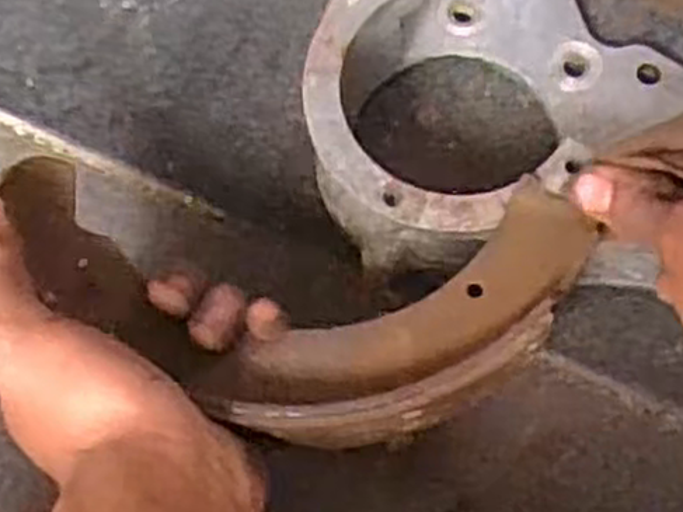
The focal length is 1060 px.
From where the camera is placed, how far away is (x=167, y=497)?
317 millimetres

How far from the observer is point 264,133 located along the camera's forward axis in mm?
495

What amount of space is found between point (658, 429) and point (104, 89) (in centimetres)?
29.6

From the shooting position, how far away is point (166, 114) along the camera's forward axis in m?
0.500

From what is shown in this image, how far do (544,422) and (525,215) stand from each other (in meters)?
0.102

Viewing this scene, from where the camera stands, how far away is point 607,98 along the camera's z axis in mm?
480

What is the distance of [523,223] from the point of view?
1.291ft

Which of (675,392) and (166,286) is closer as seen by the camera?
(166,286)

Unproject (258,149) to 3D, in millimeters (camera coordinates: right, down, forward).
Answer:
(-38, -49, 492)

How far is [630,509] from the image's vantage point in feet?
1.426

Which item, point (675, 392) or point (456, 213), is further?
point (675, 392)

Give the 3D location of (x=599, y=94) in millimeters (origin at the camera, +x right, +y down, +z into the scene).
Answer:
(118, -74, 481)

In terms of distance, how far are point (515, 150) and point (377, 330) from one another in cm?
14.1

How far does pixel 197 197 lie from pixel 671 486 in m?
0.243

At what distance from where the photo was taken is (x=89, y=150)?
49.9cm

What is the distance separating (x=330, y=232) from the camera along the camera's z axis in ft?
1.558

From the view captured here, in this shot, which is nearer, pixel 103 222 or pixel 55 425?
pixel 55 425

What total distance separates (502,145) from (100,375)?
22.6 centimetres

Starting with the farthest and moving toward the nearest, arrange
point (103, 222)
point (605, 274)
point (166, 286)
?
point (103, 222)
point (605, 274)
point (166, 286)

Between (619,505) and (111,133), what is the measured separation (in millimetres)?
281

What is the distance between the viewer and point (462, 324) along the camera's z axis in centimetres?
38.4

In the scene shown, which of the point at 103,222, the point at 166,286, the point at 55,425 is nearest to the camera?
the point at 55,425

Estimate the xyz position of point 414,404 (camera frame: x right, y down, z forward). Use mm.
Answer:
(25, 51, 360)
